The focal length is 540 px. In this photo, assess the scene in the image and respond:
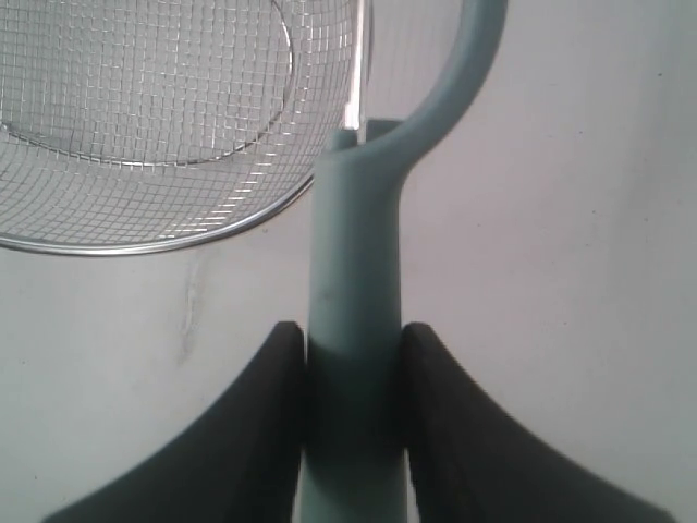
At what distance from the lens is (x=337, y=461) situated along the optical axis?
10.7cm

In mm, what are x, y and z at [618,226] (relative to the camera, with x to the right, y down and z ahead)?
(142, -7, 284)

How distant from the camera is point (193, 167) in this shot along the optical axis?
30.9 cm

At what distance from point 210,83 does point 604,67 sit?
0.210m

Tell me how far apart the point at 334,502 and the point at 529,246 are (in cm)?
21.5

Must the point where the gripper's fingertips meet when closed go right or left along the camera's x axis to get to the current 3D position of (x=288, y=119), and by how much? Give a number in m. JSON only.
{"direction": "left", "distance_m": 0.035}

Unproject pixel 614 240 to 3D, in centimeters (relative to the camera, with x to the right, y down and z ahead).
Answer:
(14.1, 0.1, 28.5)

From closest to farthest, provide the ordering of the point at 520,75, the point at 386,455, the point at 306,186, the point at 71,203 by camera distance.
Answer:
the point at 386,455 < the point at 306,186 < the point at 520,75 < the point at 71,203

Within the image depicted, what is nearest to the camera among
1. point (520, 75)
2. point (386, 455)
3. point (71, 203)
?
point (386, 455)

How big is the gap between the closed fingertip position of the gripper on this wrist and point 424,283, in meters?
0.185

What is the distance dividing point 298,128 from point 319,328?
20.5cm

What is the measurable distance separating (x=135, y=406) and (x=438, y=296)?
19.6cm

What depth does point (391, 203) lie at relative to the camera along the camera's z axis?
0.369 feet

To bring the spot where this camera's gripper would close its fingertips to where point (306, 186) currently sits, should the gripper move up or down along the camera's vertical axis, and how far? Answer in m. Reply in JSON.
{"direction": "up", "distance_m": 0.057}

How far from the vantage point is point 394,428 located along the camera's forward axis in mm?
109

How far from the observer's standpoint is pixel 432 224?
29.6 cm

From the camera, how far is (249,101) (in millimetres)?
300

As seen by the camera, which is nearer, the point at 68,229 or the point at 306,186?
the point at 306,186

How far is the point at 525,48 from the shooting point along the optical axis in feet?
0.921

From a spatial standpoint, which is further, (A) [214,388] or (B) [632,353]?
(A) [214,388]

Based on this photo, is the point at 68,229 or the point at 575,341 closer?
the point at 575,341

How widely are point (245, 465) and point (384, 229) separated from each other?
0.057m

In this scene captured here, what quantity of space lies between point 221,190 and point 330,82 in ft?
0.284

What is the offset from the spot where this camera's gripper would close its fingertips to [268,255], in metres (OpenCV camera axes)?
(-0.047, -0.024, 0.190)

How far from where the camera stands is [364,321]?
0.109m

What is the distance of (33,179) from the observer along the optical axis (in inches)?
12.69

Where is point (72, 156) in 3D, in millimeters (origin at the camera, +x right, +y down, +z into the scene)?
(-161, -48, 317)
